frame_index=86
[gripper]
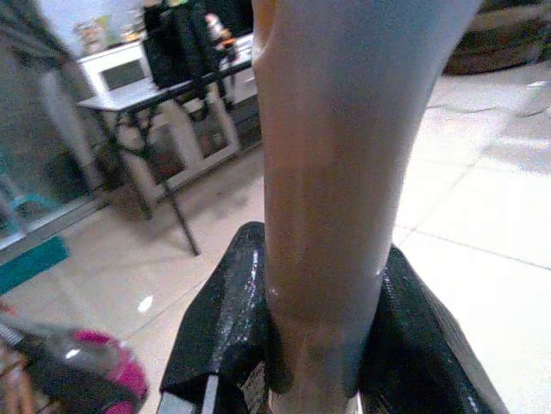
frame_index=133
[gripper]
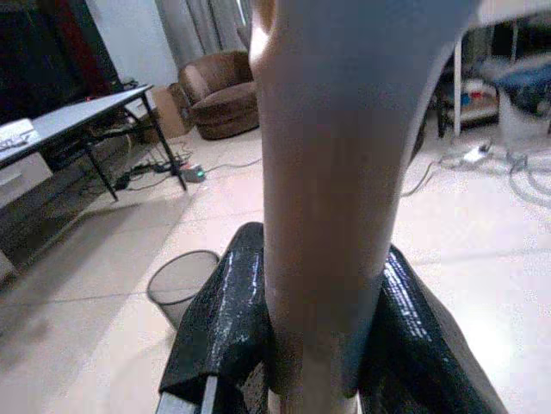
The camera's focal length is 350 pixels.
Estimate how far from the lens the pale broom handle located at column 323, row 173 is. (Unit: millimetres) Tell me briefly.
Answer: The camera is 55 mm from the pale broom handle located at column 323, row 173.
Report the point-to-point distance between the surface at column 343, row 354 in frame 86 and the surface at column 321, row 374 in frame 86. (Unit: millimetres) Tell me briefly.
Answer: About 6 mm, straight-line.
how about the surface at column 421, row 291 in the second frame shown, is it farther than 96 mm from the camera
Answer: no
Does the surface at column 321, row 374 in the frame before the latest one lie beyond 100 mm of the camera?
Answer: no
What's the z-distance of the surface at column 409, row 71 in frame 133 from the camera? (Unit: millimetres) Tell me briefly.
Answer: 47 mm or so.
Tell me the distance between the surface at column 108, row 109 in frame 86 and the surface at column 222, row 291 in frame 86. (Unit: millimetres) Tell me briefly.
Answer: approx 1292 mm
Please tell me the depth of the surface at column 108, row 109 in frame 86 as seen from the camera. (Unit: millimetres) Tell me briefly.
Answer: Close to 1178 mm.
